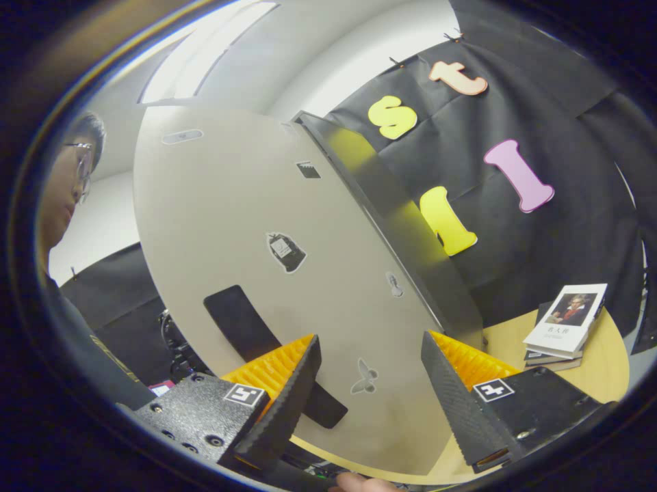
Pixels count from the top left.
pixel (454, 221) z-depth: 76.7 cm.
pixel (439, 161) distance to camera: 80.3 cm.
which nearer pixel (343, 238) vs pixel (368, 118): Pixel (343, 238).
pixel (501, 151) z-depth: 59.1 cm.
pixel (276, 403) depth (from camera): 6.9 cm.
